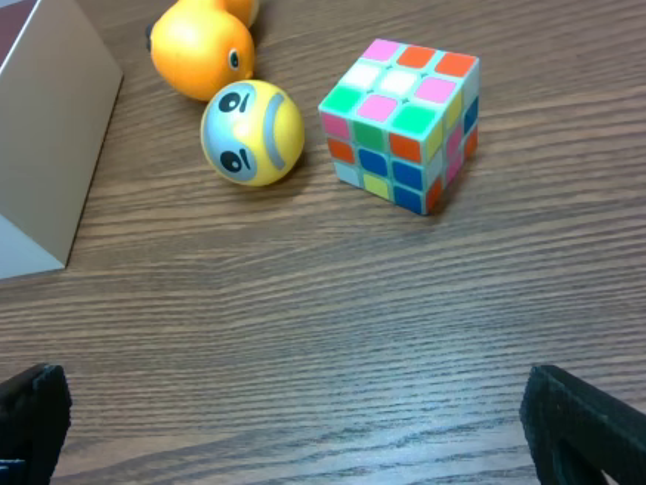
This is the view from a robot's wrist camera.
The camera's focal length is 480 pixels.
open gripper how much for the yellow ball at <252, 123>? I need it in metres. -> Something like 0.054 m.
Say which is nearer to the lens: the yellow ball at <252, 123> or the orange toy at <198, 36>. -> the yellow ball
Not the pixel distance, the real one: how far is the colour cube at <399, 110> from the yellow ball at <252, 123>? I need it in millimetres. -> Straight line: 74 mm.
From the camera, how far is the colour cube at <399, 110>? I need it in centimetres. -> About 21.2 cm from the camera.
